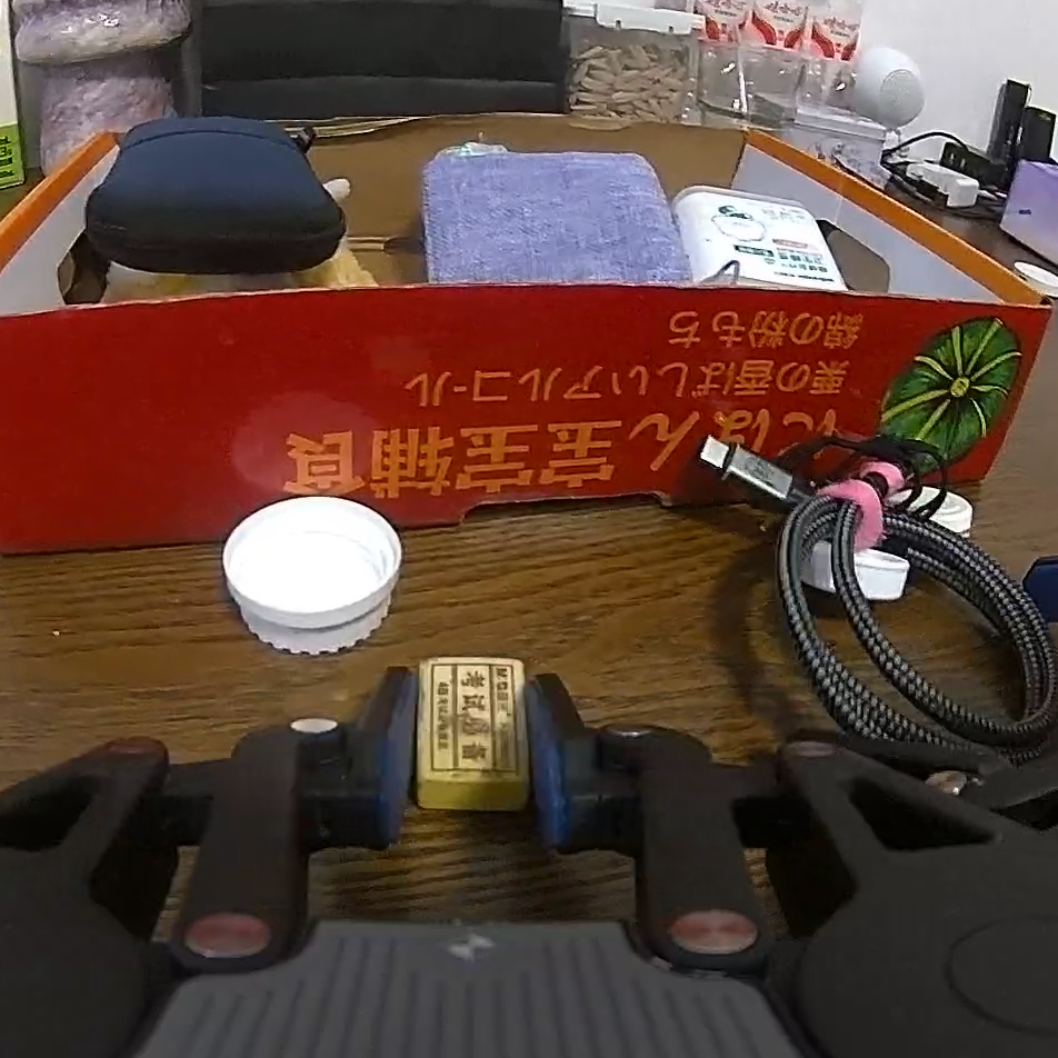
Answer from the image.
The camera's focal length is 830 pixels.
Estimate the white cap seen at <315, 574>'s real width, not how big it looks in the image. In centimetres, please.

Best guess: 4.2 cm.

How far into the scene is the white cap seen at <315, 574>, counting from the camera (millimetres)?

It's about 189 mm away.

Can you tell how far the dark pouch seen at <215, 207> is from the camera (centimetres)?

The depth is 20.4 cm.

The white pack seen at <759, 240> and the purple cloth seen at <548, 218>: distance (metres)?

Approximately 0.085 m.

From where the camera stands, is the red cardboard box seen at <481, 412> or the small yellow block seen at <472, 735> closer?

the small yellow block

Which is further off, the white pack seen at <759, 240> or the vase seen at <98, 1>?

The vase, by depth.

